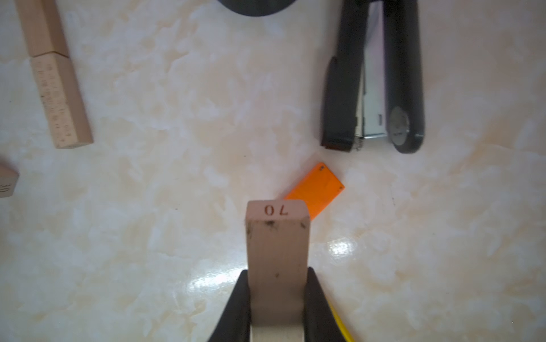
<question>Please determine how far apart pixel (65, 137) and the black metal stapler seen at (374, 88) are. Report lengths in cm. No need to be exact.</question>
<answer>27 centimetres</answer>
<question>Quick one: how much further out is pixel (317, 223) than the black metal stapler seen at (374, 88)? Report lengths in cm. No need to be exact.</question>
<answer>4 centimetres</answer>
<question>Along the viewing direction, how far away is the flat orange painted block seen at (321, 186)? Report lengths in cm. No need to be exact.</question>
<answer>16 centimetres</answer>
